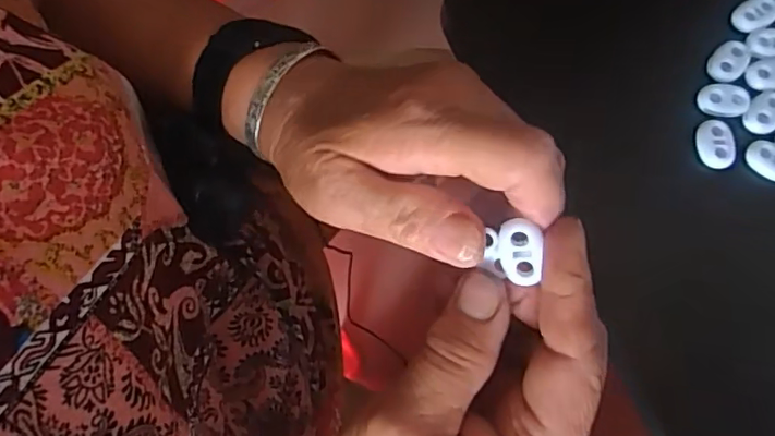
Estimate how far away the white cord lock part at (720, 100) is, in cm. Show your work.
Opposite edges: (696, 97), (750, 102)
Actual span: about 2.5 cm
Span in the image = sqrt((750 - 696)^2 + (102 - 97)^2) = 54 px
Focal length: about 610 px
Depth = focal length * actual span / span in the image = 610 * 2.5 / 54 = 28.2 cm
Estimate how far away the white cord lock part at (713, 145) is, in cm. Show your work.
Opposite edges: (716, 119), (716, 170)
Actual span: about 2.3 cm
Span in the image = 170 - 119 = 51 px
Depth = focal length * actual span / span in the image = 610 * 2.3 / 51 = 27.5 cm
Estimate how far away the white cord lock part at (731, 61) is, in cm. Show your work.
Opposite edges: (707, 61), (750, 61)
Actual span: about 2.0 cm
Span in the image = 750 - 707 = 43 px
Depth = focal length * actual span / span in the image = 610 * 2.0 / 43 = 28.4 cm
